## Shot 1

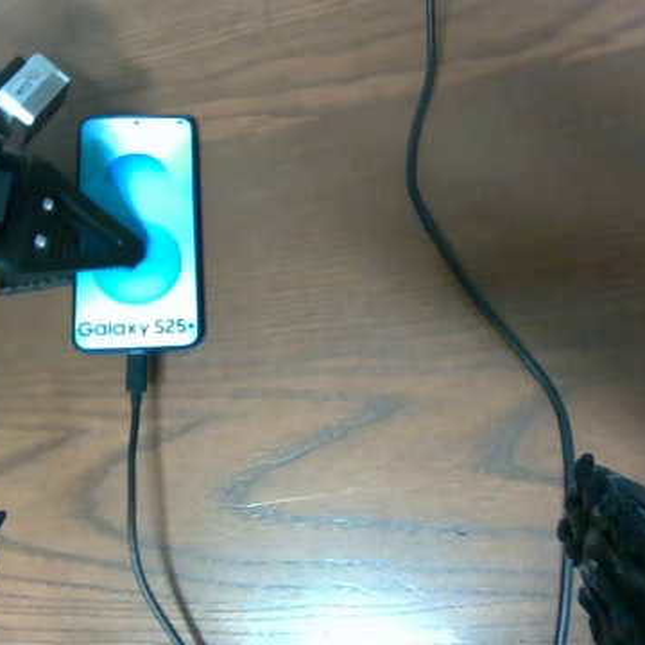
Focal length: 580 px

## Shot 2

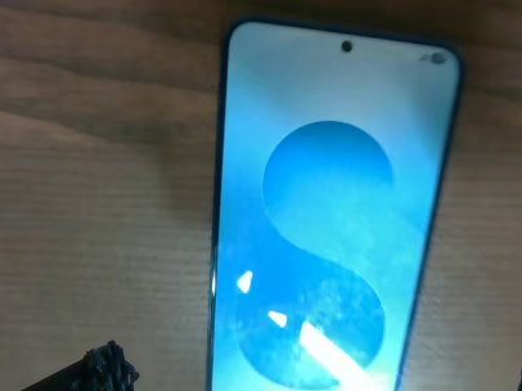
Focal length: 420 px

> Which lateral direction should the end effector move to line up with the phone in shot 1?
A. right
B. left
B
